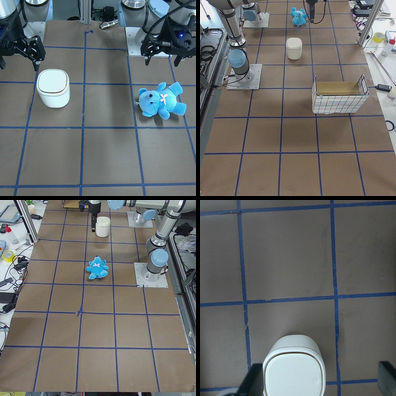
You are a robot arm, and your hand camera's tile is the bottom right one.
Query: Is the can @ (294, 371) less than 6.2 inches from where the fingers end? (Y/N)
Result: N.
